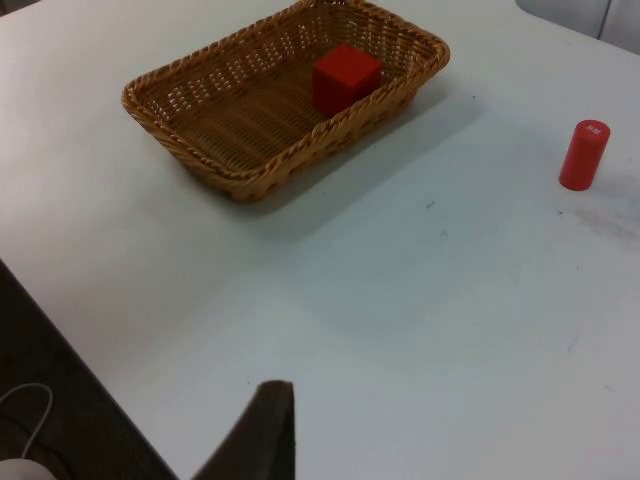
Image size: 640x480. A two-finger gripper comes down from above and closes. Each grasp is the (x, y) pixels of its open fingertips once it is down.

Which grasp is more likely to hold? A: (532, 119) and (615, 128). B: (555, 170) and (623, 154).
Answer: B

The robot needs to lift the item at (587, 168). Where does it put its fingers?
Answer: [[554, 149], [612, 164]]

